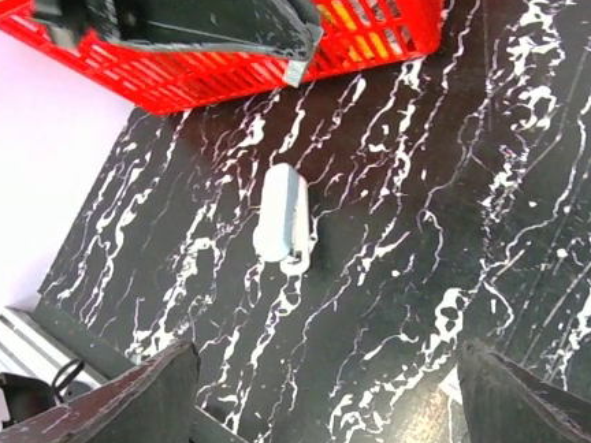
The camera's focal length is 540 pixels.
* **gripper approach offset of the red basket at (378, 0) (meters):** 0.385
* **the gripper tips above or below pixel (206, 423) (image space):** above
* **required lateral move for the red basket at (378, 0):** right
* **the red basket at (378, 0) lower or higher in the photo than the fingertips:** higher
